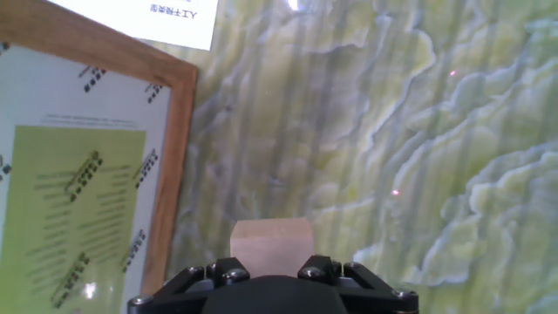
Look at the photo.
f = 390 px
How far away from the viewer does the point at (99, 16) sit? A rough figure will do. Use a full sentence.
The distance from the camera to the point at (99, 16) is 414 millimeters.
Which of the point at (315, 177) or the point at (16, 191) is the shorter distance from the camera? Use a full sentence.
Of the point at (315, 177) and the point at (16, 191), the one in front from the camera's view is the point at (16, 191).
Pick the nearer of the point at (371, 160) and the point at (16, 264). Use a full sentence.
Of the point at (371, 160) and the point at (16, 264), the lower depth value goes to the point at (16, 264).
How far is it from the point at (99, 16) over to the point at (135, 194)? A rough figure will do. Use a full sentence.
Going straight from the point at (99, 16) to the point at (135, 194) covers 197 millimeters.
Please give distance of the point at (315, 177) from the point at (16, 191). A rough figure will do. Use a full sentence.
The direct distance between the point at (315, 177) and the point at (16, 191) works out to 274 millimeters.
